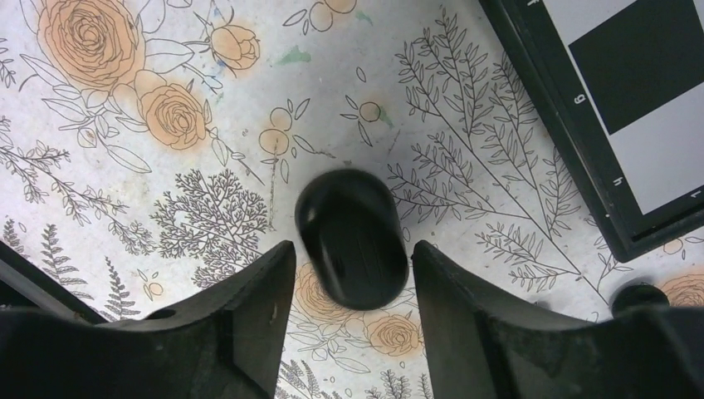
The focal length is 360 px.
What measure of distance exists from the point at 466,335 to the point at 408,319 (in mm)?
110

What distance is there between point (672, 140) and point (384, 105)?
102mm

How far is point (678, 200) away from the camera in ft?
0.431

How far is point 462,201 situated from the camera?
157 mm

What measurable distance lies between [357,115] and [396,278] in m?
0.068

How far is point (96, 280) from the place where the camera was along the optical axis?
0.182 meters

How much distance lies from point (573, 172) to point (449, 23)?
7.1 cm

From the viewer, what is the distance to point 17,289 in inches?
7.41

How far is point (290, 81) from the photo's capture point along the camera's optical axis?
142mm

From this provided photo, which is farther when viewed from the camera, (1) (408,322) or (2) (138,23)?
(1) (408,322)

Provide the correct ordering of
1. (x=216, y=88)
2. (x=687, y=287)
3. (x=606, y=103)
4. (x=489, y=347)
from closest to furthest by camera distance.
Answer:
(x=489, y=347)
(x=606, y=103)
(x=216, y=88)
(x=687, y=287)

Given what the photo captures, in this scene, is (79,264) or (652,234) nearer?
(652,234)

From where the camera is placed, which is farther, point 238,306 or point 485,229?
point 485,229

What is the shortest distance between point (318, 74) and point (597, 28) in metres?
0.095

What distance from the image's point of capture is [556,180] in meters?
0.152

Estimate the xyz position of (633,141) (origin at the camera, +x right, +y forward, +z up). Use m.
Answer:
(0.097, 0.124, 0.022)

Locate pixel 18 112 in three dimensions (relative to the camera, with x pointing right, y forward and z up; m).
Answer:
(-0.143, 0.151, 0.039)

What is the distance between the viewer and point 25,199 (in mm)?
167

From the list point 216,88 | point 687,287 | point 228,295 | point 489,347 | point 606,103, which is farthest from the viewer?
point 687,287

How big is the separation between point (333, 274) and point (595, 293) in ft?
0.426

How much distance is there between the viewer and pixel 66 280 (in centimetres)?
18.3

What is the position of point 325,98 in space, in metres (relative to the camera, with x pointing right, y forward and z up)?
(-0.012, 0.144, 0.042)

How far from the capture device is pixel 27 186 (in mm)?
164
